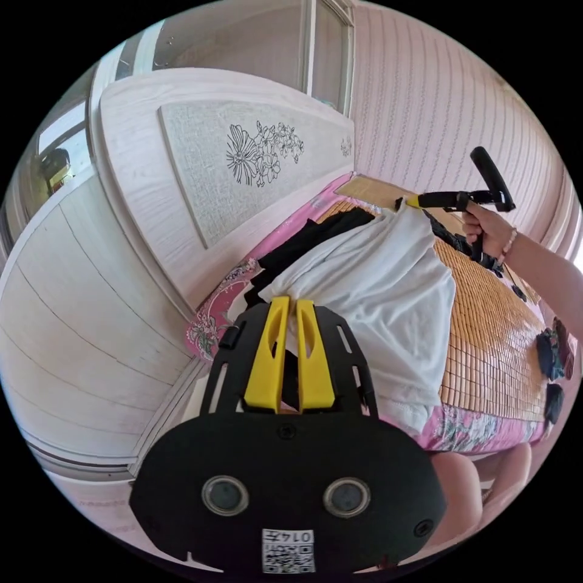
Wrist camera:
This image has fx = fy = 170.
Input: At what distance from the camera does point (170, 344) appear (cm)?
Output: about 48.6 centimeters
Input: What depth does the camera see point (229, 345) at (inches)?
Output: about 3.1 inches
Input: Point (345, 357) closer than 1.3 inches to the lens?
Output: no
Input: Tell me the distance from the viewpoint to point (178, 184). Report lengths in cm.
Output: about 22.0 centimeters
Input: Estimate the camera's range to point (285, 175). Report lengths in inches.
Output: about 19.1 inches
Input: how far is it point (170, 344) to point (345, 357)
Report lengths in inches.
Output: about 24.5 inches
